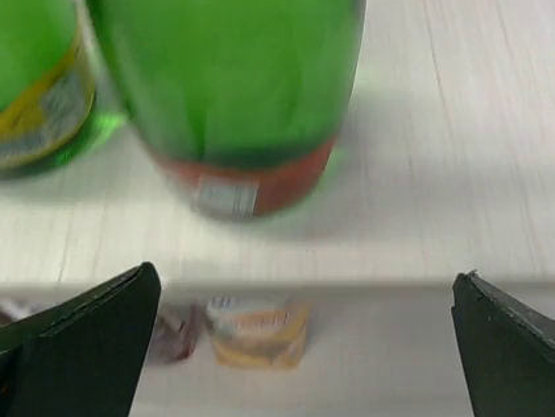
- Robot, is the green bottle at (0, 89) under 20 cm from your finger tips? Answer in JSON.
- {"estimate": true}
